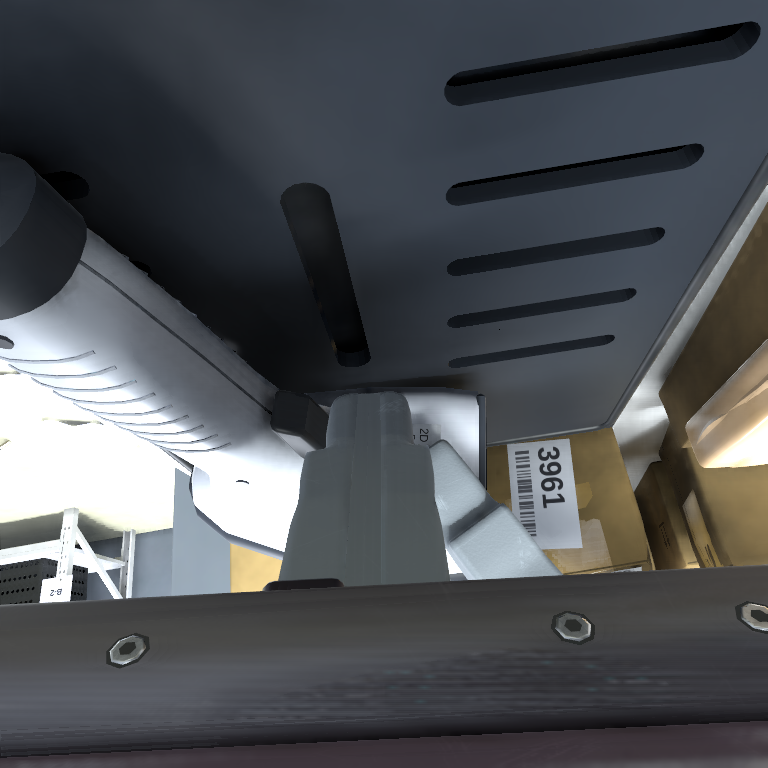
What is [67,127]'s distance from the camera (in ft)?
0.381

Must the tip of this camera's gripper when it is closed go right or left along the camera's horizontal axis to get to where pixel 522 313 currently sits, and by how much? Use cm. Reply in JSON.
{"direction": "right", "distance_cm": 5.0}

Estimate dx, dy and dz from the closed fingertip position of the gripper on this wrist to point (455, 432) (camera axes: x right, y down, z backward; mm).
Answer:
(28, 6, -44)

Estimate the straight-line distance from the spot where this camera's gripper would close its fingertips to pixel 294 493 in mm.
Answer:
46

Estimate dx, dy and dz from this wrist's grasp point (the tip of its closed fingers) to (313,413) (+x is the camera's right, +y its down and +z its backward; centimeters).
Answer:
(-1.8, -0.2, -1.7)

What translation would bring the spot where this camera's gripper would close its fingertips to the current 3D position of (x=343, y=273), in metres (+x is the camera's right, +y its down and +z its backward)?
(-0.010, -0.047, -0.030)

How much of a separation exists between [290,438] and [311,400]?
0.52 inches

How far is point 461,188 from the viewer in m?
0.151

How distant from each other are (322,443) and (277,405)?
0.019 meters

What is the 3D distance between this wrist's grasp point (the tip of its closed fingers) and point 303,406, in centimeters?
2.5

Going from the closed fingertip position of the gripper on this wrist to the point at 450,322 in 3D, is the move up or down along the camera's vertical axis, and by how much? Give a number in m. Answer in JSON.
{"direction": "up", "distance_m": 0.032}

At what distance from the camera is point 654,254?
0.177 metres

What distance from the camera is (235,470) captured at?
0.588 ft

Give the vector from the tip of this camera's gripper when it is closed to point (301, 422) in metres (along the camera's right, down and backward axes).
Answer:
(-0.021, 0.000, -0.012)

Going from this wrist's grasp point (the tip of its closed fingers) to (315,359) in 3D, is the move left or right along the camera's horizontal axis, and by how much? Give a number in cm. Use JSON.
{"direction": "left", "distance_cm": 2.0}

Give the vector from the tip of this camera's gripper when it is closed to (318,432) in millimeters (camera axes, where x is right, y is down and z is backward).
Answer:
(-17, 4, -19)

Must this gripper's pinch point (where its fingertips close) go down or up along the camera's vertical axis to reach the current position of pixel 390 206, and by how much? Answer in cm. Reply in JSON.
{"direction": "up", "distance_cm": 5.4}

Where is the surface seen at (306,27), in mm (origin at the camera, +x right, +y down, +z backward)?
(-13, -62, -104)

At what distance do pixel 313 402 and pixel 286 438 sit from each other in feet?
0.045

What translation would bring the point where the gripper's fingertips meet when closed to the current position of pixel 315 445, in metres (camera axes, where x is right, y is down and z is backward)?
(-0.017, 0.007, -0.018)
